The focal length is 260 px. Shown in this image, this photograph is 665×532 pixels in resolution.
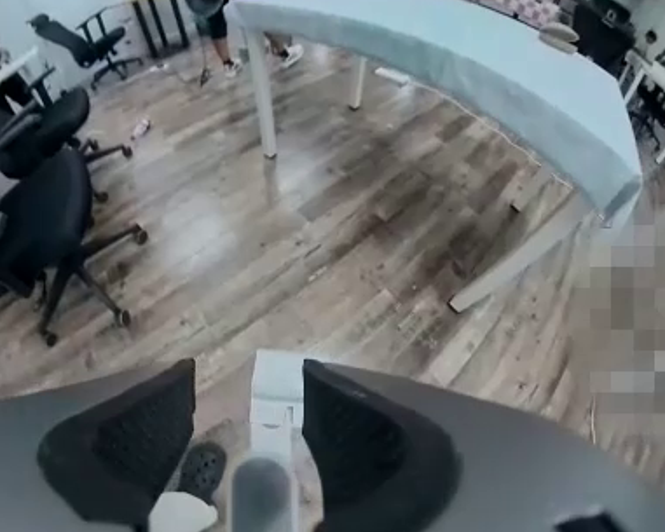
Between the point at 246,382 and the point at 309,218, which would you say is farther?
the point at 309,218

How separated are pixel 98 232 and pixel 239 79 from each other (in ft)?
5.121

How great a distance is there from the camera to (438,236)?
3.819 feet

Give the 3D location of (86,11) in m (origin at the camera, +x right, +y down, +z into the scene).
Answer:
(-2.421, -2.814, 1.230)

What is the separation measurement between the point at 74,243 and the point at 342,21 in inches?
37.09

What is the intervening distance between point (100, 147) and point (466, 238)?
7.288 feet

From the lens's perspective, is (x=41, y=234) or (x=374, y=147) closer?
(x=41, y=234)

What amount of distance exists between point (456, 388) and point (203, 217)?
1196 millimetres

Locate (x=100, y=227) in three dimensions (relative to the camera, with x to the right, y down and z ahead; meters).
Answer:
(-1.124, -0.171, 0.956)

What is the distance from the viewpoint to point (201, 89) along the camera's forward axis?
1.556 m

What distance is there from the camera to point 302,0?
572mm

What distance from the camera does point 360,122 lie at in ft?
4.839

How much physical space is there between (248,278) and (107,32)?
3376 millimetres

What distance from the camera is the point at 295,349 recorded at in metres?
0.884

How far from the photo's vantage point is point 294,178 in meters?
1.218

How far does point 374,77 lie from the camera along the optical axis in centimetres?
176.6

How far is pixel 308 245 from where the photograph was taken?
106.8cm

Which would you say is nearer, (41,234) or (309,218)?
(41,234)

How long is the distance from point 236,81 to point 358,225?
1.551 meters

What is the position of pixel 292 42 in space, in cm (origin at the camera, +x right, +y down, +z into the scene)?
(-24.4, -213.7, 203.3)

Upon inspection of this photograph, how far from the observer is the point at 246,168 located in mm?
1218
